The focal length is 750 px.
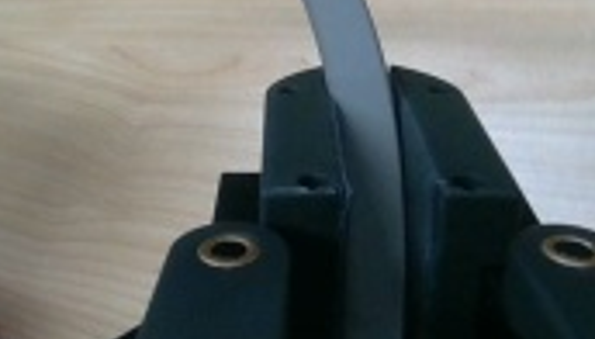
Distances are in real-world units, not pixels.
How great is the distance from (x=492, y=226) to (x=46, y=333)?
0.319 metres

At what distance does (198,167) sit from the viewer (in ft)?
1.175

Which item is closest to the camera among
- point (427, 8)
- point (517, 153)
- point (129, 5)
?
point (517, 153)

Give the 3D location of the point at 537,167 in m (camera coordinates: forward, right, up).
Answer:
(0.280, 0.089, 0.001)

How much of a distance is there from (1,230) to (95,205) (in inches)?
2.53

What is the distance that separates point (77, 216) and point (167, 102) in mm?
74

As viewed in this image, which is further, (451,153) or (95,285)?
(95,285)

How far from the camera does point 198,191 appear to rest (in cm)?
35.1

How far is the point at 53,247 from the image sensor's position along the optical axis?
1.251 ft

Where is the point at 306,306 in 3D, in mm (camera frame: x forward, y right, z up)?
(82, 1, -14)

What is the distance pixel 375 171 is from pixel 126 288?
0.274 m

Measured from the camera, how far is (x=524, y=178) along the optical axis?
0.919 feet

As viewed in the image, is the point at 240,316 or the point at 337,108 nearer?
the point at 240,316

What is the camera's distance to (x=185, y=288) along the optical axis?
0.068 metres

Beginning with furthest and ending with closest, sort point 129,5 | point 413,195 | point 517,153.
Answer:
point 129,5
point 517,153
point 413,195

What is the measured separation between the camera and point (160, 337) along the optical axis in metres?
0.062

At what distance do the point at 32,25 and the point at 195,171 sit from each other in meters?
0.203

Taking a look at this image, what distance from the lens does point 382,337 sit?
3.44 inches

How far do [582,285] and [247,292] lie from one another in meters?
0.030

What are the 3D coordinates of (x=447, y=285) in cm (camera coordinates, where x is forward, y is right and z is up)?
(8.0, 1.6, -1.2)

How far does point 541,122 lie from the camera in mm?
287

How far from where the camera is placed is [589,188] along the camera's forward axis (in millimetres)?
267

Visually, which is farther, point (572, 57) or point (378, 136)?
point (572, 57)
